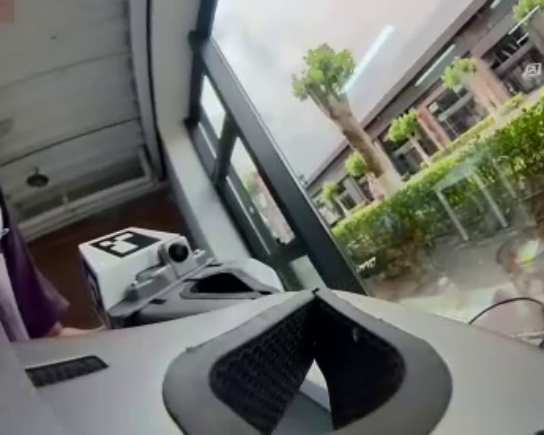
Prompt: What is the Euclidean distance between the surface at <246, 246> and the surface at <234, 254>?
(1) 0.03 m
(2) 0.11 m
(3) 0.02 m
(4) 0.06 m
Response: 2

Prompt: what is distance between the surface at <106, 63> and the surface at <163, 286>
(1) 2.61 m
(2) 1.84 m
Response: 2

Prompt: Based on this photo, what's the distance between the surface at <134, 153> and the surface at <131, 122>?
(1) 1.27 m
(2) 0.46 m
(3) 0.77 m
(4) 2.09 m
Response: 2

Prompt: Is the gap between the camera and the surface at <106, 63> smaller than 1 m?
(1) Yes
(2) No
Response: 2

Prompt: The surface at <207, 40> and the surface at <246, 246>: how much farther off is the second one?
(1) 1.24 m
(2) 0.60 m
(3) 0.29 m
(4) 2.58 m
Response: 2

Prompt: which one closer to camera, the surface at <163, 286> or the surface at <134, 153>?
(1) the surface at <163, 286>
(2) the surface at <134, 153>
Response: 1

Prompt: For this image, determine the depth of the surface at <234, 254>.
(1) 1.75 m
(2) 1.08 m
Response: 1

